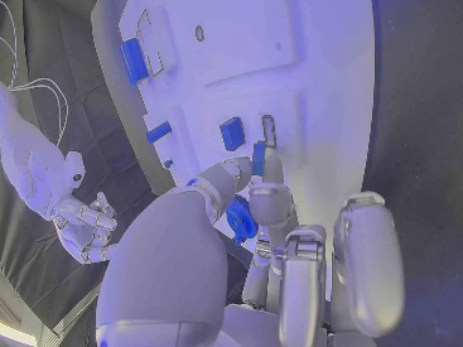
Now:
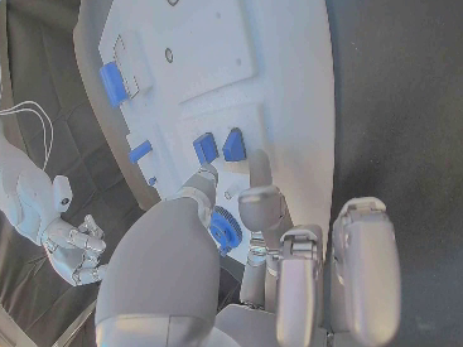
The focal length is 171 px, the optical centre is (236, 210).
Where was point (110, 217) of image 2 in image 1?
[122, 200]
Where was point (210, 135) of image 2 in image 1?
[237, 120]
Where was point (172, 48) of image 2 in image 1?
[203, 26]
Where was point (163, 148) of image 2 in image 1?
[183, 130]
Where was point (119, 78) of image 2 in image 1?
[140, 58]
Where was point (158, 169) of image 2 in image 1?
[176, 152]
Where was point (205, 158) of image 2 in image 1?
[231, 143]
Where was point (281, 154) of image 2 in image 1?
[314, 144]
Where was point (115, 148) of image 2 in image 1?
[131, 130]
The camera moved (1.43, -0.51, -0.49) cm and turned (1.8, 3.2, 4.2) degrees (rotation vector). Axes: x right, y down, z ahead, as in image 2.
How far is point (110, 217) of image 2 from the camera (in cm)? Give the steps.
Match in image 1: (122, 200)
Lens distortion: too large to triangulate
Estimated depth ≈ 97.7 cm
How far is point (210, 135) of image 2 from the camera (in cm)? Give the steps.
Match in image 1: (237, 120)
Lens distortion: too large to triangulate
Estimated depth ≈ 15.8 cm
